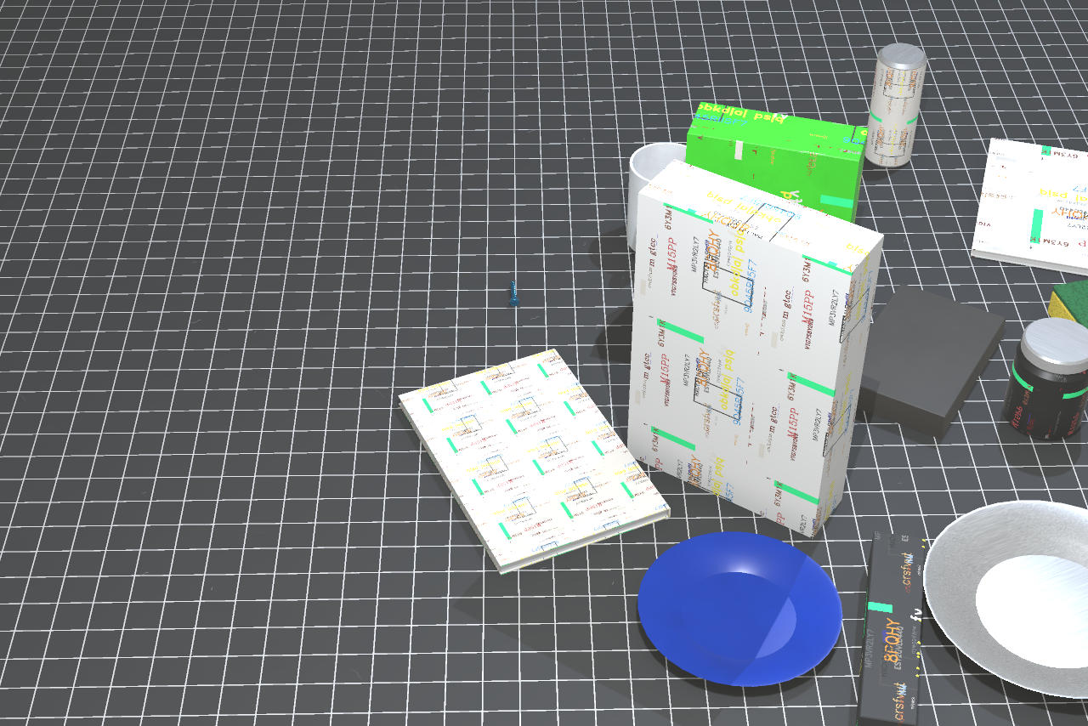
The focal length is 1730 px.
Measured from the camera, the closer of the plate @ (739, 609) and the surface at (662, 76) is the plate @ (739, 609).
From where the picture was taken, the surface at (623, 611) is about 1.4 m away.
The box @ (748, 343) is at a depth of 1.4 m.
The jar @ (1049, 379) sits 1.6 m from the camera.
